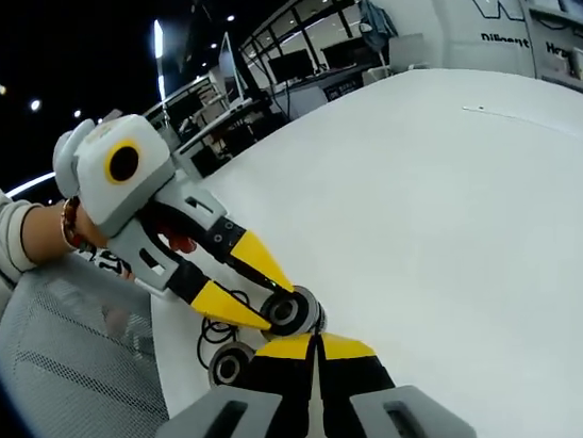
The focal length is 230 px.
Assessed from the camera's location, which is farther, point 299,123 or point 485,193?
point 299,123

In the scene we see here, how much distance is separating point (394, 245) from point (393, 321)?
0.060 meters

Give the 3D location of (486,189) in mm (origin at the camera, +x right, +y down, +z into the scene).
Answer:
(173, -29, 145)

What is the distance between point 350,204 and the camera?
0.215 meters

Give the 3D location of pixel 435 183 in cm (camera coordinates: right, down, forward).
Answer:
(13.6, -3.5, 18.1)

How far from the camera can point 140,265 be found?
0.125 meters

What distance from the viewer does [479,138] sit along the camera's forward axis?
0.662 ft

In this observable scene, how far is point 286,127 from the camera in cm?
59.6

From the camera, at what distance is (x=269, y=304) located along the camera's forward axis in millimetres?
141

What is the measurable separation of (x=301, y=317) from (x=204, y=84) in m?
5.858

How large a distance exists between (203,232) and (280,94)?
94.78 inches

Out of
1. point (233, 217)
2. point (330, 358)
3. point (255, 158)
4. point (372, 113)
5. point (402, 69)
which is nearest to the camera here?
point (330, 358)

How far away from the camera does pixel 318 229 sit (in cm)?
20.8

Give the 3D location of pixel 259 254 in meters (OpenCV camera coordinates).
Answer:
(-0.021, 0.022, 0.143)

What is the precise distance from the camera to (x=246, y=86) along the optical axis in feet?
2.062

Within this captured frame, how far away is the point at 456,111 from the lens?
282 millimetres

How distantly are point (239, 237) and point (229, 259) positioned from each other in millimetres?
16

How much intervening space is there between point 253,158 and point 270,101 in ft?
1.256

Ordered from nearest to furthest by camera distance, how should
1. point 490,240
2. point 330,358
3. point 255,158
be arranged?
point 330,358
point 490,240
point 255,158

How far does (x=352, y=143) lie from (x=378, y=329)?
0.282m

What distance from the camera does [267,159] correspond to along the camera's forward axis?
43.6cm

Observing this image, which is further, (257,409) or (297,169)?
(297,169)

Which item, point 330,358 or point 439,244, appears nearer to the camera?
point 330,358
